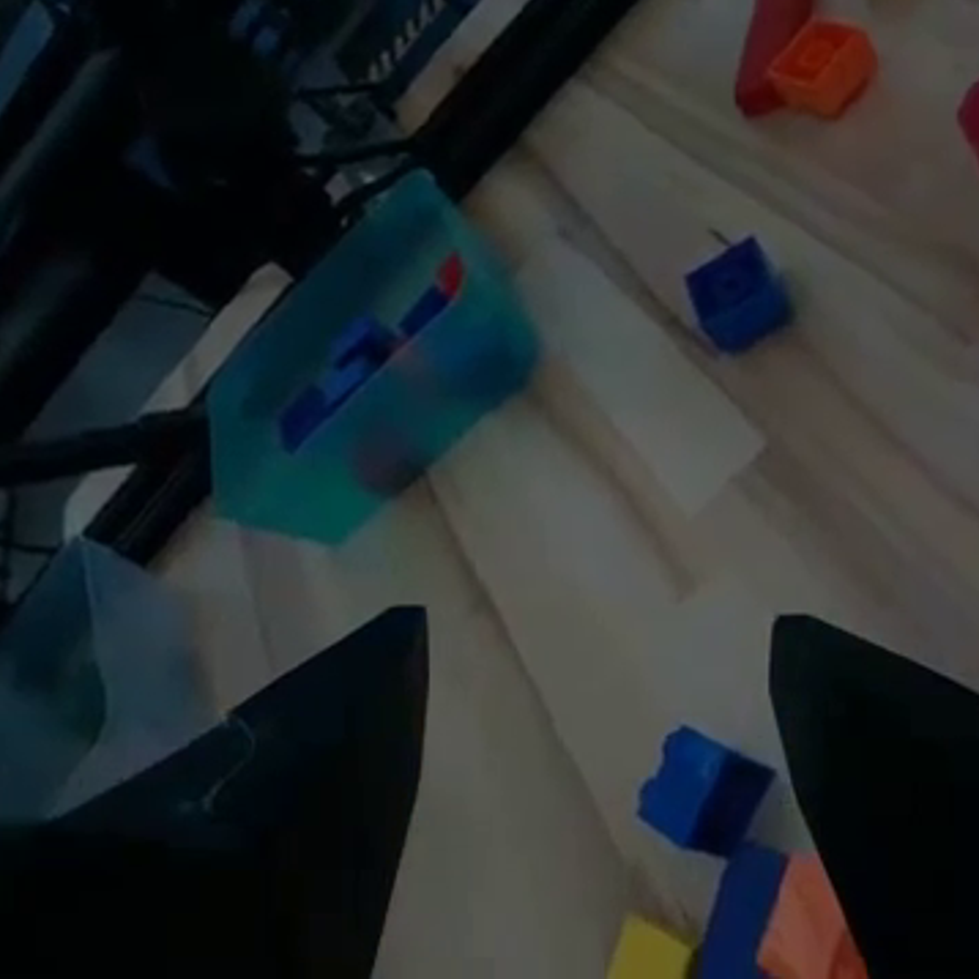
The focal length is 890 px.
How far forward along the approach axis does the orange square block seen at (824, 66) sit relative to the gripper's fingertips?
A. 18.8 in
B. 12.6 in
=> B.
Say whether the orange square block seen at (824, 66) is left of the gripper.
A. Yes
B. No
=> B.
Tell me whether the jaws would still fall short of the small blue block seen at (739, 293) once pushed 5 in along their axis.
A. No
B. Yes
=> B.
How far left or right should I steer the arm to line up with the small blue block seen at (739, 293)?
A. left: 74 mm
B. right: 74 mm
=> B.
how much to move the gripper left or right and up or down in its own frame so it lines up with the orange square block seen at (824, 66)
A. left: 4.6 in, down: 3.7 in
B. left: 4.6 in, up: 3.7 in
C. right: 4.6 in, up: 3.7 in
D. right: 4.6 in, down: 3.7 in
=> C.
